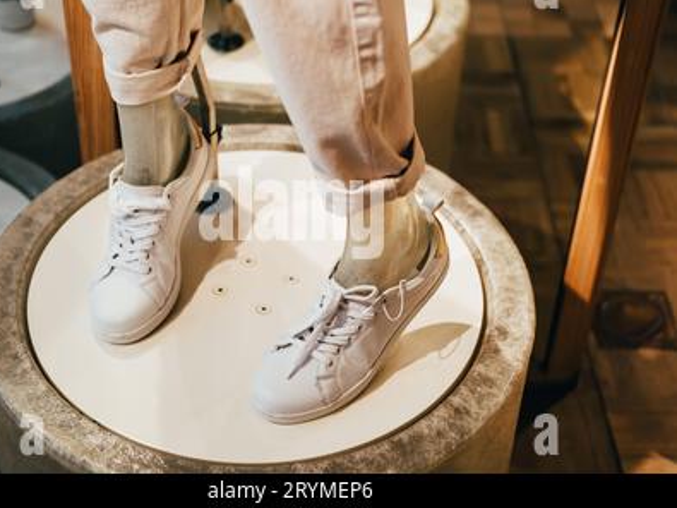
A straight line from the white circular display platform at 237,337 to the white leather sneaker at 345,340 would be 0.5 ft long.
The white circular display platform at 237,337 lies at roughly 6.0 ft from the camera.
Relative to the camera, the round pedestal at 233,332 sits at a depth of 6.0 ft.
The z-distance from the camera to the white leather sneaker at 345,340 is 5.7 ft.
In camera coordinates, the surface at 391,387 has a depth of 5.8 ft.
The surface at 518,223 is at a depth of 8.2 ft.
The z-distance from the camera to the surface at 120,177 is 6.1 ft.
